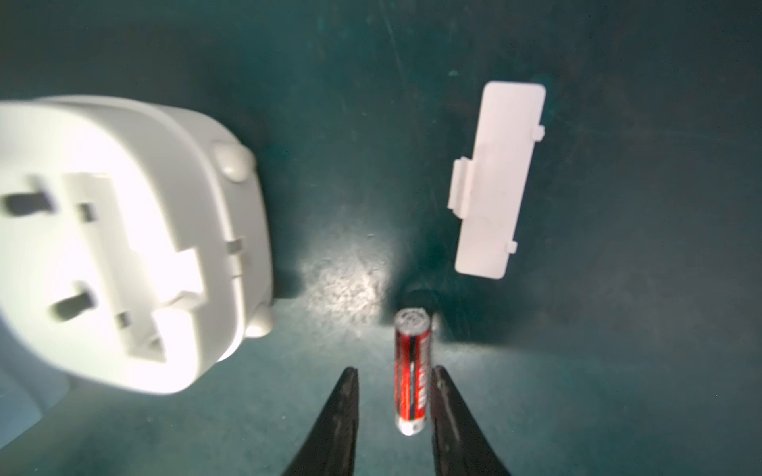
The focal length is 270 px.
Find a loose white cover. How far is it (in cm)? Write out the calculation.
Position in the image: (495, 185)
Edge pixels: (453, 167), (525, 185)
Size in the image = sqrt((525 - 453)**2 + (185 - 167)**2) = 74 px
Physical size ~ 2.4 cm
Distance = focal length * physical size / size in the image = 270 * 2.4 / 74 = 8.8 cm
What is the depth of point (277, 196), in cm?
10.7
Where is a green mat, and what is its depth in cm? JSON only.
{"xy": [619, 370], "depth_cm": 9.8}
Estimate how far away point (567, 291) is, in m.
0.094
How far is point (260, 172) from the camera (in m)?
0.106
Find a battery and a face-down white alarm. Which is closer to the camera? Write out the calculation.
Battery: pixel (412, 370), depth ~ 10.1 cm
Face-down white alarm: pixel (123, 246), depth ~ 7.9 cm
Compare the depths: 7.9 < 10.1
Closer: face-down white alarm
